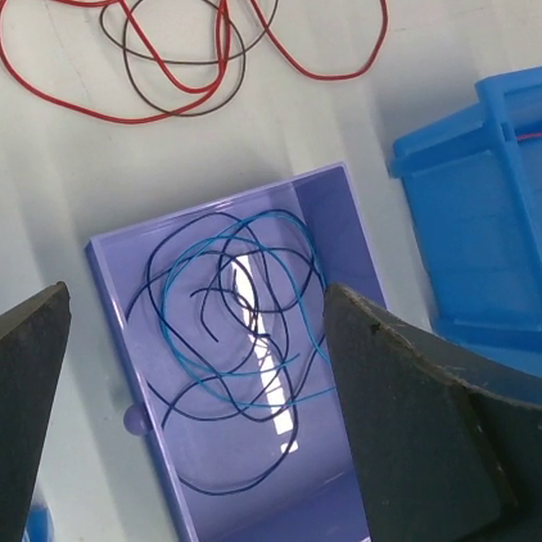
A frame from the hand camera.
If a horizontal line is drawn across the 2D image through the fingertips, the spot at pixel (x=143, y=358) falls below it.
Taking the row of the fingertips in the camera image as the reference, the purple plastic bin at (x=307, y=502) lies below it.
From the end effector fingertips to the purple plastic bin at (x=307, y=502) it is 279 millimetres.
